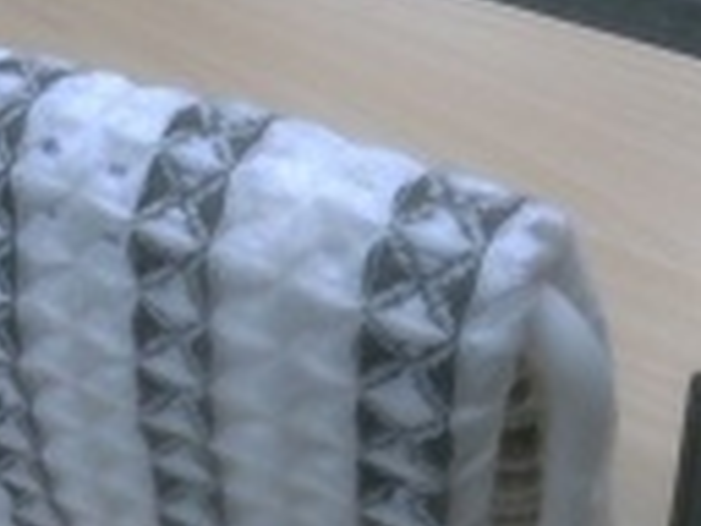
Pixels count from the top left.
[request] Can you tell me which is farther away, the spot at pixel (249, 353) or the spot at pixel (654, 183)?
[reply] the spot at pixel (654, 183)
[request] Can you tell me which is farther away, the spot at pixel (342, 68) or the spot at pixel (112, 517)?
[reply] the spot at pixel (342, 68)
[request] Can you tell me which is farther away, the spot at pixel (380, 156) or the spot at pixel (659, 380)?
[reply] the spot at pixel (659, 380)
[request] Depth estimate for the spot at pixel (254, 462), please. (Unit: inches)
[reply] 6.5 in
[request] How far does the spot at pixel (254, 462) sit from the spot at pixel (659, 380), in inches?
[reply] 9.5 in
